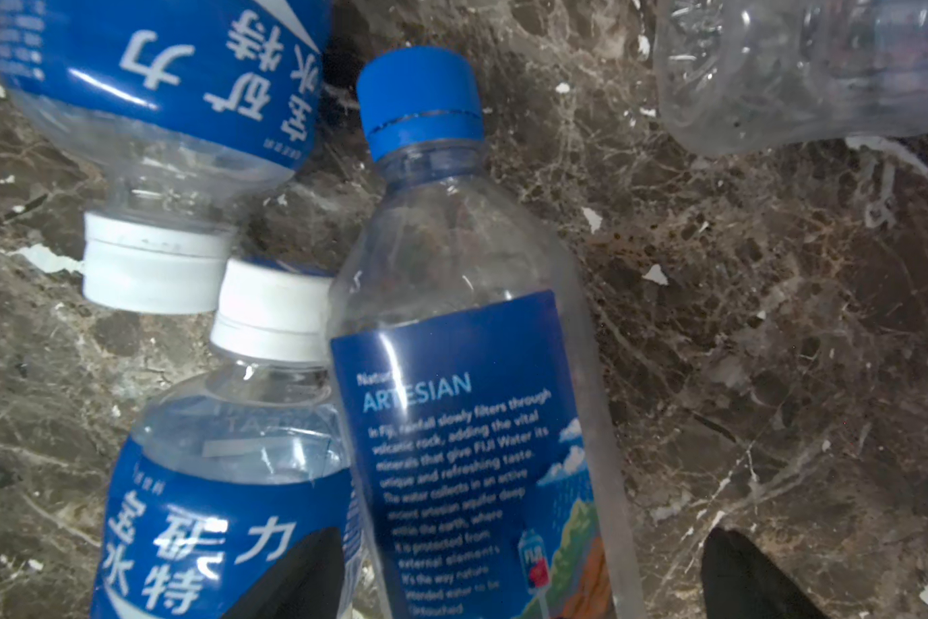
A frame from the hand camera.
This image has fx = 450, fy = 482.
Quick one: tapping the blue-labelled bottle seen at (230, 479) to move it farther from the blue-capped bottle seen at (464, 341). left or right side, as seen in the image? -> Right
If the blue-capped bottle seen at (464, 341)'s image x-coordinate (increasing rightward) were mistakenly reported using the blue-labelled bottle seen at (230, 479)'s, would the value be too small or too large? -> Too small
